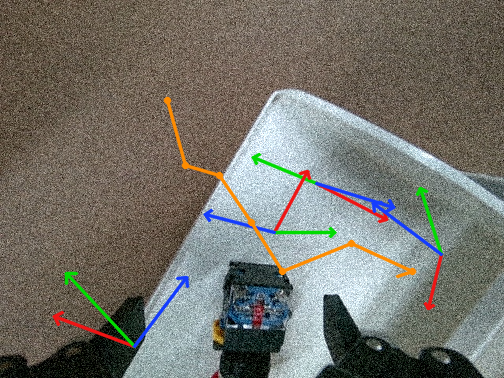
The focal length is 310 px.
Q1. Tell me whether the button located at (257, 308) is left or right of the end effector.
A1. Right.

